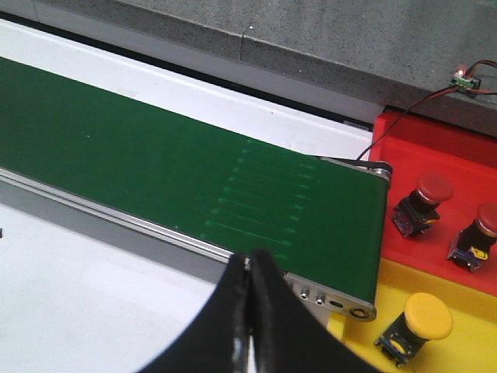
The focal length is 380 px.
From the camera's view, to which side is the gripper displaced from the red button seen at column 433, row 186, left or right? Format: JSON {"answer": "left"}
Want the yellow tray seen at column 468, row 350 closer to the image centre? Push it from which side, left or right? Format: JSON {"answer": "right"}
